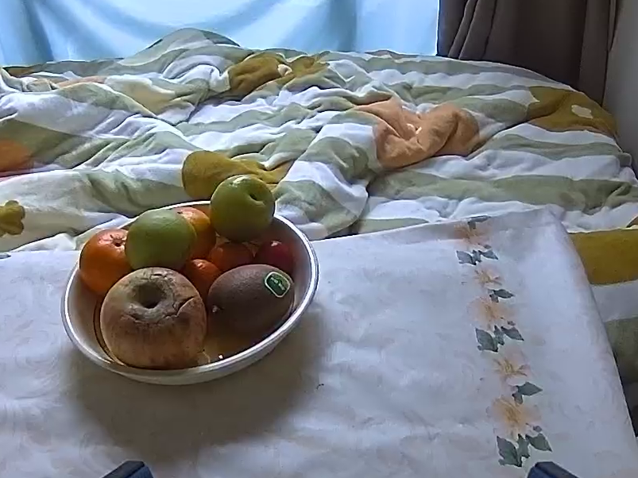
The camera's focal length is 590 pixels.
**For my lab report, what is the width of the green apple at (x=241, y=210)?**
4.9 cm

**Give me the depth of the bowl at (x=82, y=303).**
42.8 cm

